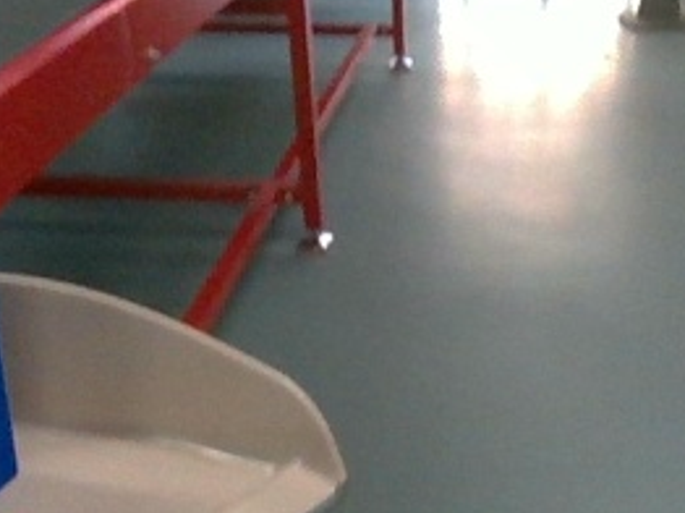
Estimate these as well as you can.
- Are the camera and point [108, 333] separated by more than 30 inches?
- No
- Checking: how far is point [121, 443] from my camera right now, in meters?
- 0.379 meters from the camera.
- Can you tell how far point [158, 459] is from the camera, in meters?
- It's roughly 0.370 meters from the lens.
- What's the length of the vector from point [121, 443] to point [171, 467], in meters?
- About 0.025 meters, straight-line.
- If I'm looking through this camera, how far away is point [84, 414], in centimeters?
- Looks like 38.5 centimeters.
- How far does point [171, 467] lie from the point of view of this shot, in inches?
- Estimated at 14.3 inches.
